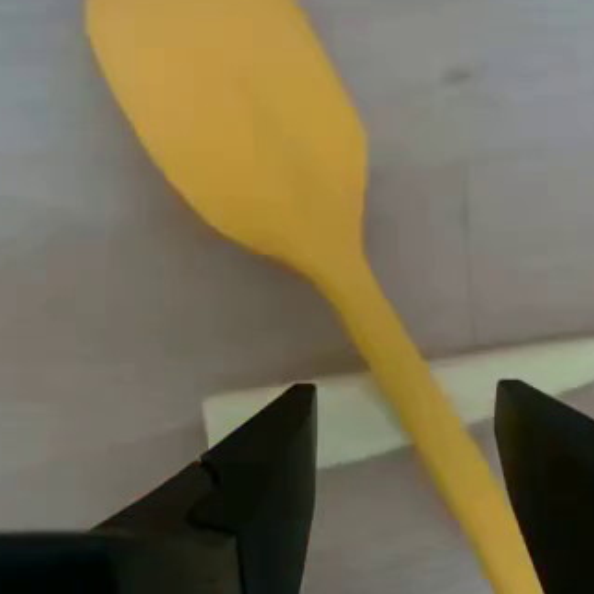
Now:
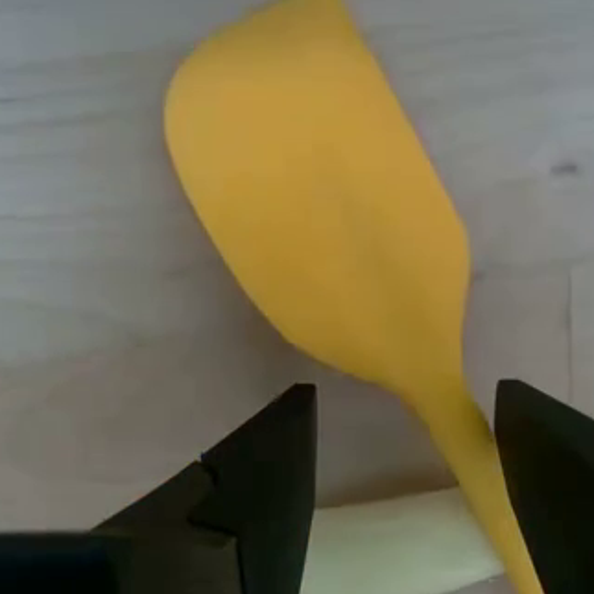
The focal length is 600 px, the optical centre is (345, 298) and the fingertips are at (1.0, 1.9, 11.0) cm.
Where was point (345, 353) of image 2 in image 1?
[264, 241]
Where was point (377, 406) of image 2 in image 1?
[289, 289]
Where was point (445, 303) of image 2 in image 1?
[347, 198]
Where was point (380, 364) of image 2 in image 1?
[293, 252]
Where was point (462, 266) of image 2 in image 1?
[361, 168]
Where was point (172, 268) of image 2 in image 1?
[94, 159]
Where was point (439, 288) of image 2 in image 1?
[341, 186]
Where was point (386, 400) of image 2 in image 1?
[300, 285]
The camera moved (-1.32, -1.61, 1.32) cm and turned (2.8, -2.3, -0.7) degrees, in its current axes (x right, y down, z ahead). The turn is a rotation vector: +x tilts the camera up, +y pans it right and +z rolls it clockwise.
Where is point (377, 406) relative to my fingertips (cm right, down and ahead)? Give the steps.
Match in image 1: (289, 289)
Lens distortion: small
With the camera's turn undone = (289, 289) rotated by (-2.8, 2.3, 0.7) degrees = (313, 318)
Shift in y = 318 - 406 = -88 px
Pixels from centre = 318 - 298 = 20 px
Depth = (focal length * move down - pixels from centre * move ahead) / shift = (600 * (-1.61) - 20 * 1.32) / (-88) = (-966 - 26.4) / (-88) = -992.4 / (-88) = 11.3 cm
Right of the camera = (x - centre x) * depth / focal length = (377 - 345) * 11.3 / 600 = 0.6 cm
Down from the camera = (y - centre y) * depth / focal length = (406 - 298) * 11.3 / 600 = 2.0 cm
From the fingertips = (right, down, depth) - fingertips = (0.6, 2.0, 11.3) - (1.0, 1.9, 11.0) = (-0.4, 0.1, 0.3) cm
If I closed now, would that point be between the fingertips? yes
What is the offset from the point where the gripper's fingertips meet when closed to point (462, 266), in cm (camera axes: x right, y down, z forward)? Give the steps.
Match in image 1: (361, 168)
Lens distortion: small
With the camera's turn undone = (361, 168) rotated by (-2.8, 2.3, 0.7) degrees = (386, 199)
Shift in x = 386 - 462 = -76 px
Pixels from centre = 386 - 345 = 41 px
Depth = (focal length * move right - pixels from centre * move ahead) / shift = (600 * (-1.32) - 41 * 1.32) / (-76) = (-792 - 54.12) / (-76) = -846.12 / (-76) = 11.1 cm
Right of the camera = (x - centre x) * depth / focal length = (462 - 345) * 11.1 / 600 = 2.2 cm
Down from the camera = (y - centre y) * depth / focal length = (266 - 298) * 11.1 / 600 = -0.6 cm
From the fingertips = (right, down, depth) - fingertips = (2.2, -0.6, 11.1) - (1.0, 1.9, 11.0) = (1.2, -2.5, 0.1) cm
If I closed now, would that point be between the fingertips? no
